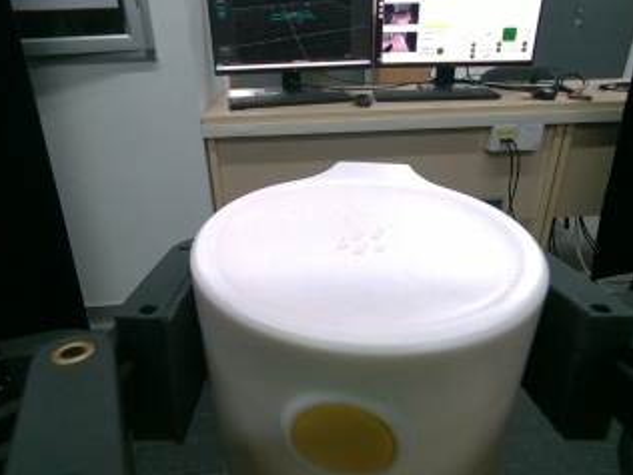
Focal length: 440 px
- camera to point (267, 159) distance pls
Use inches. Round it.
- About 53 inches
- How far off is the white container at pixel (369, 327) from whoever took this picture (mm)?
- About 60 millimetres
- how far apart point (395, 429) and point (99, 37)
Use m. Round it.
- About 1.36 metres
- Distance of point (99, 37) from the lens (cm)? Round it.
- About 115 centimetres
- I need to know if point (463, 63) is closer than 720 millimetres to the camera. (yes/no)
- No
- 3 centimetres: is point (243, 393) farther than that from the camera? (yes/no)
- Yes
